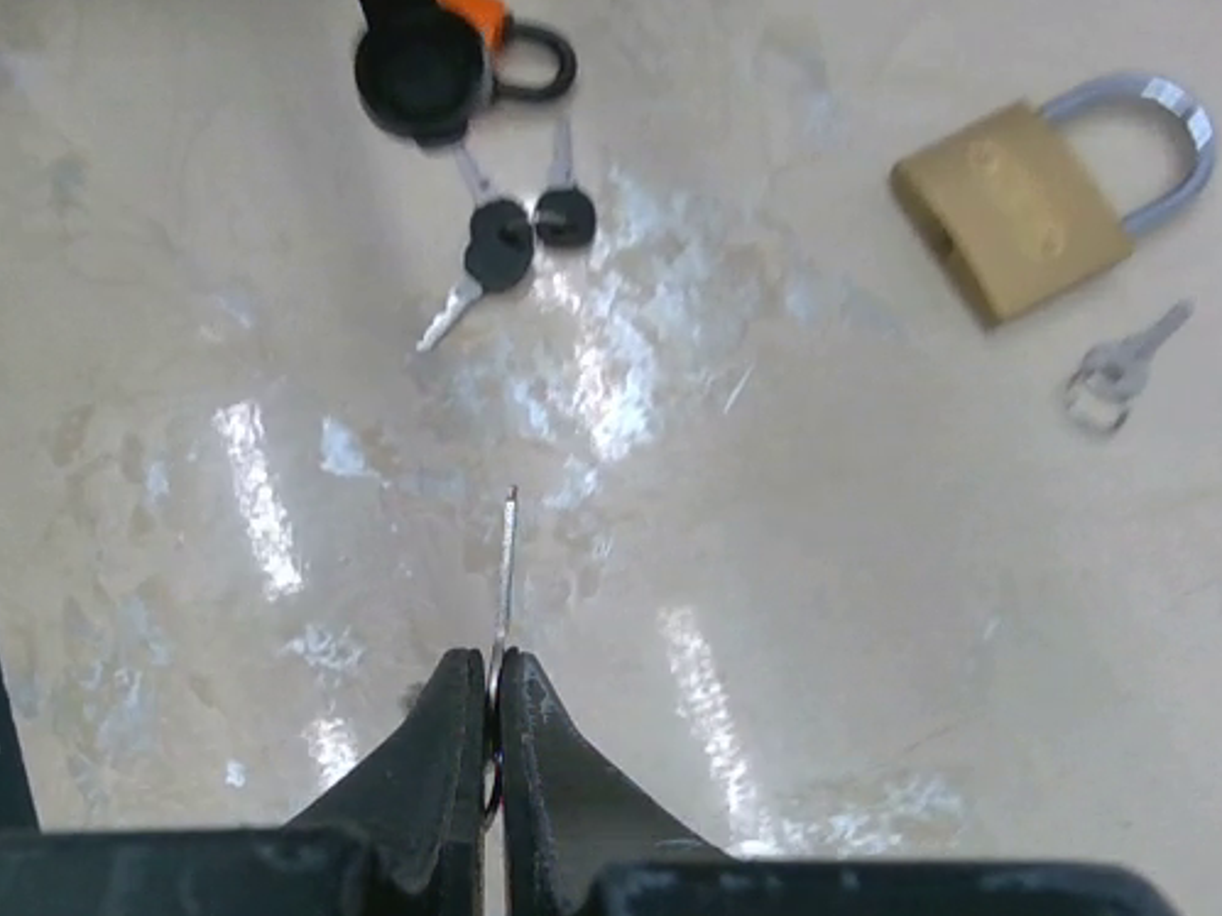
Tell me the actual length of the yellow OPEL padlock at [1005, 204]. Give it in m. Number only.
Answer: 0.103
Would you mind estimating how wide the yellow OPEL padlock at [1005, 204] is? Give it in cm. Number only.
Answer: 6.4
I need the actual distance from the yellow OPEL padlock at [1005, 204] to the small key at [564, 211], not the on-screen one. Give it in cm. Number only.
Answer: 14.8
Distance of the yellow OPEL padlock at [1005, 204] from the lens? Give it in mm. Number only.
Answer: 318
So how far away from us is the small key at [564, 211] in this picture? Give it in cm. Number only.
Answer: 34.4
